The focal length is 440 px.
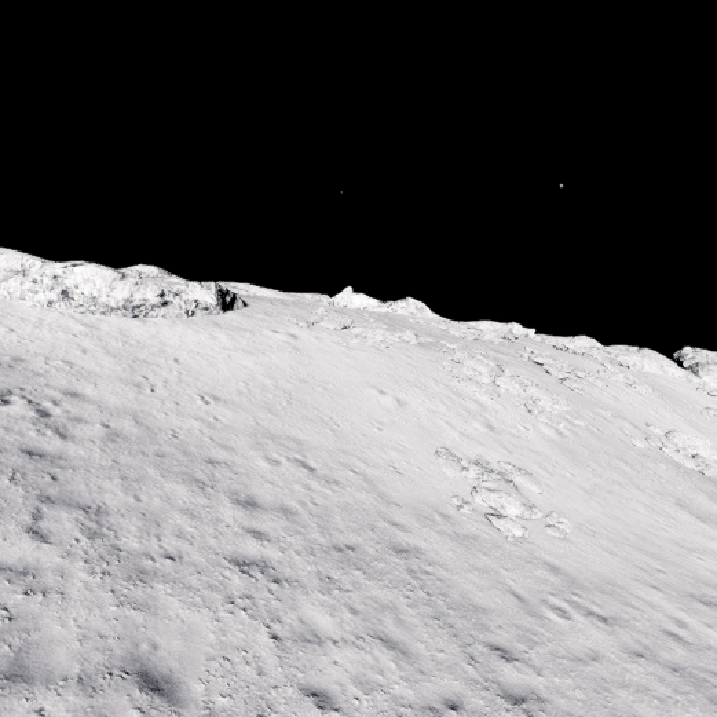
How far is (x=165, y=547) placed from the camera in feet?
29.3

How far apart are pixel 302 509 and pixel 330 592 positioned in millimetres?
2956

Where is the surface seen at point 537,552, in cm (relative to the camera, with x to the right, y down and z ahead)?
(549, 596, 1291)

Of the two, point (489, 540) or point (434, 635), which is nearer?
point (434, 635)

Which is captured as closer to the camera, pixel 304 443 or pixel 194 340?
pixel 304 443

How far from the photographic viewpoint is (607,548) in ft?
47.1

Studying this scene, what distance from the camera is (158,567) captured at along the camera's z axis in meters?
8.31

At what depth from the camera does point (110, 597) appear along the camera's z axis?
24.0 ft

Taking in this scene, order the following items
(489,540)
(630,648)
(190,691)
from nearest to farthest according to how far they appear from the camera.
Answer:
(190,691) → (630,648) → (489,540)

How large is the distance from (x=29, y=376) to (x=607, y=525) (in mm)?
21006

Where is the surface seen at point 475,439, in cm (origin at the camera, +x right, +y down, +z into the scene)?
(542, 379, 1983)

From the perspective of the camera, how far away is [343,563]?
10.1m

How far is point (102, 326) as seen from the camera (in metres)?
22.3

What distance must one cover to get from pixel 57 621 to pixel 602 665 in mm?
10376

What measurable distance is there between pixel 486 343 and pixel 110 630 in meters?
34.2

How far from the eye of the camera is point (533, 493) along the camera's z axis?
16611mm

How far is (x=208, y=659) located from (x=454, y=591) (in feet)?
19.2

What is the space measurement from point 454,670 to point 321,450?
339 inches

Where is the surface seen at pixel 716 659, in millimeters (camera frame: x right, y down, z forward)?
(8807, 7428, 10047)

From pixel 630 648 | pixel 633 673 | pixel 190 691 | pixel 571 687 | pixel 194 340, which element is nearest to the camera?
pixel 190 691

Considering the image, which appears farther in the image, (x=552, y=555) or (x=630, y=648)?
(x=552, y=555)

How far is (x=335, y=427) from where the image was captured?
17519 millimetres

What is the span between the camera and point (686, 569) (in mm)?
14348
